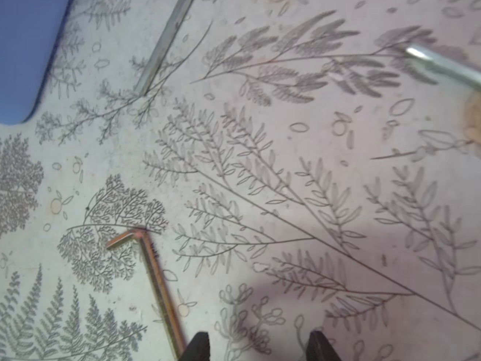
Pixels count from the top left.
Query: Fill the blank with left or right so the sentence is incorrect for the camera view: 'The gripper is not to the ___ of the brassy hex key at (155, 273).'
Result: Right.
Query: Scanning the photo from its right edge to its left, does the centre come before or after the brassy hex key at (155, 273)?
Result: Before.
